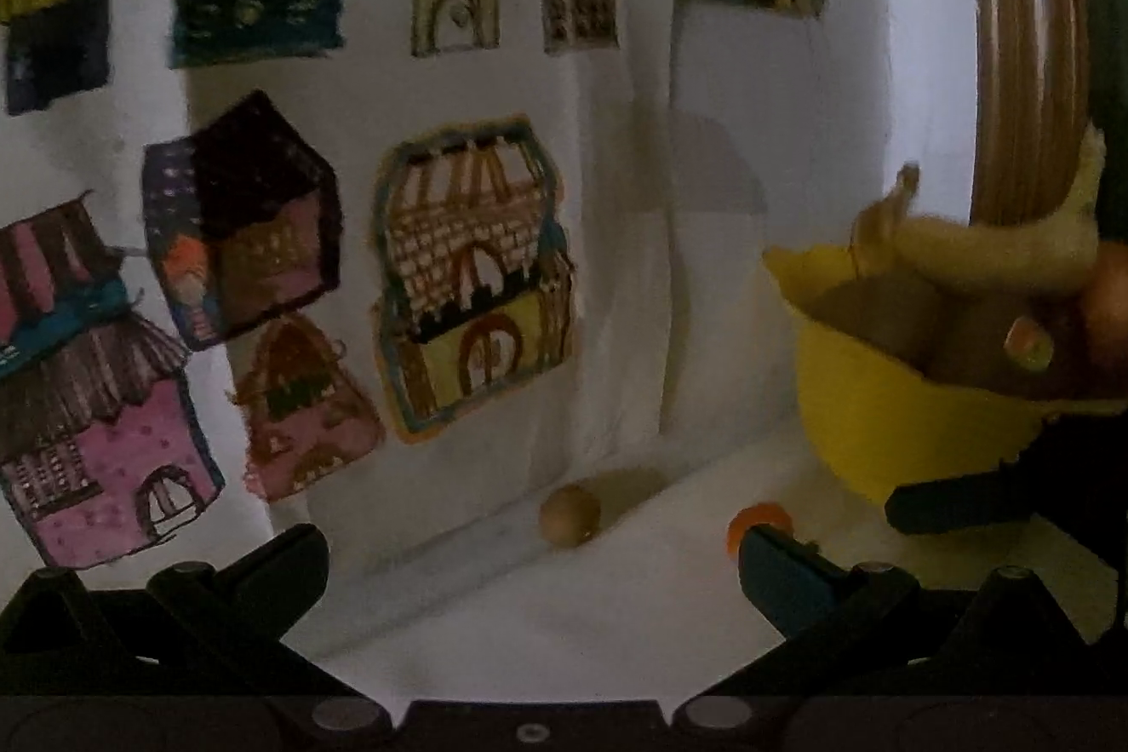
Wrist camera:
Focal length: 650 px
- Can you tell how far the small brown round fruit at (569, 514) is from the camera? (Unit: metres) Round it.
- 0.28 metres.
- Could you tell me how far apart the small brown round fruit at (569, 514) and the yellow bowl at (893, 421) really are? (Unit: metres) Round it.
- 0.14 metres.
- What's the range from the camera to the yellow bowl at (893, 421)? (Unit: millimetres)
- 227 millimetres.
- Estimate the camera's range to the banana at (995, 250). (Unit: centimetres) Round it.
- 23 centimetres.
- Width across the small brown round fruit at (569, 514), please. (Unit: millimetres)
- 29 millimetres.
